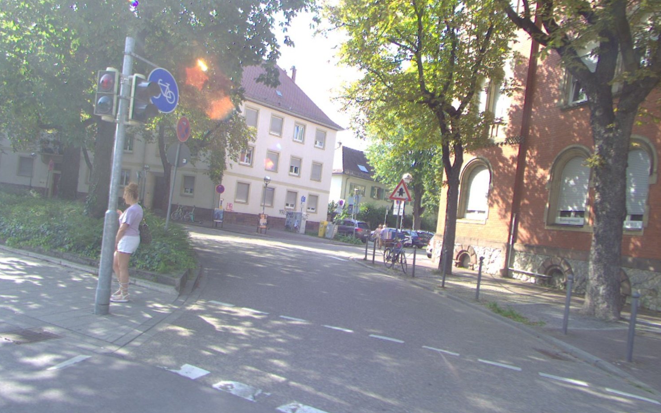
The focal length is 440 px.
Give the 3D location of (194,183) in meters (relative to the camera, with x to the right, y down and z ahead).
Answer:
(-11.36, -1.79, 36.39)

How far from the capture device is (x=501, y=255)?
1738cm

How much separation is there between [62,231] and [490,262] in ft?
49.1

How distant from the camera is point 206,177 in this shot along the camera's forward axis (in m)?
35.9

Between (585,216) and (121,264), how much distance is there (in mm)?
13962

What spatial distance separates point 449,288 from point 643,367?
639cm

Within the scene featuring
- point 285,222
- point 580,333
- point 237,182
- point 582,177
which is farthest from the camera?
point 285,222

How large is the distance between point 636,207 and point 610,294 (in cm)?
512

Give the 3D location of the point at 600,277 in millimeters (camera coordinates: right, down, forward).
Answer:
(5760, 1473, 9497)

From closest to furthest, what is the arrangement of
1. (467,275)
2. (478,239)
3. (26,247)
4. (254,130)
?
1. (26,247)
2. (467,275)
3. (478,239)
4. (254,130)

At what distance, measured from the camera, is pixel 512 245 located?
1714cm

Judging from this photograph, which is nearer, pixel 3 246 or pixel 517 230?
pixel 3 246

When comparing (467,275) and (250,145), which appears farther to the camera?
(250,145)

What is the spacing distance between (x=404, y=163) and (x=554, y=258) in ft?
96.1

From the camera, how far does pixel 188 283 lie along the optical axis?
8054 mm

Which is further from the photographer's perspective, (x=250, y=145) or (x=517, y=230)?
(x=250, y=145)

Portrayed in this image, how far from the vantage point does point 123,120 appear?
225 inches

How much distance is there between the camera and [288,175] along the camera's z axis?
131 ft

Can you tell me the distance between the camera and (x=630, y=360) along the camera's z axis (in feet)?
20.6

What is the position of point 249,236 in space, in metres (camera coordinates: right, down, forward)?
(-4.71, 1.67, 25.29)

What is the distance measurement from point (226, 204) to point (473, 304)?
28081mm

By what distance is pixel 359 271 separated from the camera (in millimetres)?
14119

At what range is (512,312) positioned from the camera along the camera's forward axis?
9082 millimetres
